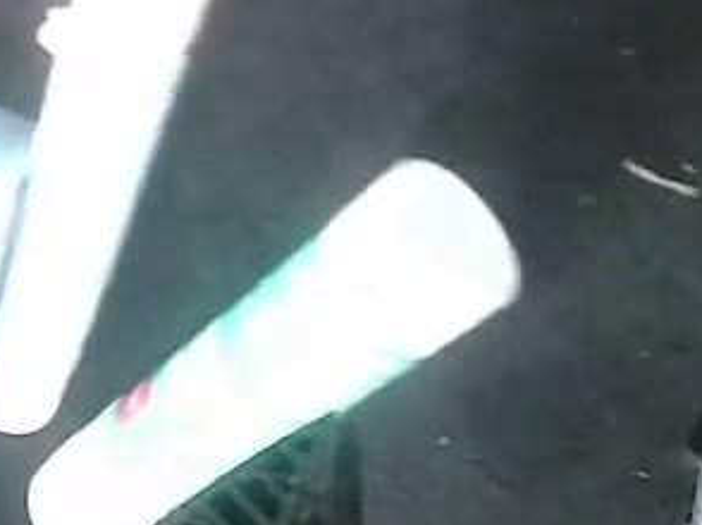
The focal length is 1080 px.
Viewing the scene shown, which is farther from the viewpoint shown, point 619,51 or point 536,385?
point 536,385

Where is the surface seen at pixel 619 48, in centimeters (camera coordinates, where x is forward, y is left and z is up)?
(11.8, -2.9, 2.3)

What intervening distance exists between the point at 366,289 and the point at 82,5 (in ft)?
0.138

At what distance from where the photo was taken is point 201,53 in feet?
0.413

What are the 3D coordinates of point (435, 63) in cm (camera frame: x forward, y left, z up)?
(12.2, -1.0, 2.2)

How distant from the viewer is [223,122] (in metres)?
0.132

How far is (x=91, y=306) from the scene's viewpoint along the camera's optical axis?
14.2 cm

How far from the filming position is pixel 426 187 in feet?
0.396

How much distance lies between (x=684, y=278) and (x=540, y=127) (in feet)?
0.099

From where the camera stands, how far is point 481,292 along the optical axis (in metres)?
0.121

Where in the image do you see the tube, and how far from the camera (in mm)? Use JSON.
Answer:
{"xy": [280, 359], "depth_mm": 133}

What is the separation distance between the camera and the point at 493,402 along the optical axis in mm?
158

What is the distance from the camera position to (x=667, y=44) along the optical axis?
0.117 metres

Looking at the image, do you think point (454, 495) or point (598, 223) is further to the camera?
point (454, 495)

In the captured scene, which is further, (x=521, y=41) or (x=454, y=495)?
(x=454, y=495)

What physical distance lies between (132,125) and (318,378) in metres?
0.037

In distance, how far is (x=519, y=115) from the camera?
0.411 ft

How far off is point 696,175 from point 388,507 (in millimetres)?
79
